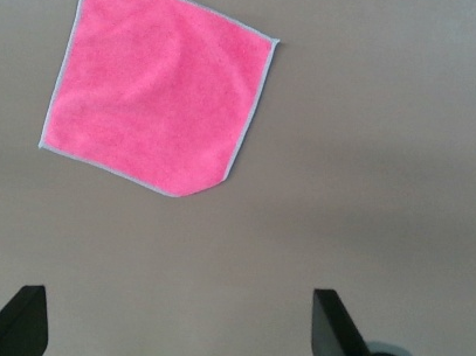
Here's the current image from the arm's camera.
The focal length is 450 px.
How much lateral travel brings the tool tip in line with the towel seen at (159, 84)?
left by 51 millimeters
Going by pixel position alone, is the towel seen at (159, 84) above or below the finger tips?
above
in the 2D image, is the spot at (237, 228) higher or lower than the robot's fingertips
higher
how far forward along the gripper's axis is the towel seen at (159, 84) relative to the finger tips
about 402 millimeters
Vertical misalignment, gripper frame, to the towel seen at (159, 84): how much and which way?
up by 74 millimeters
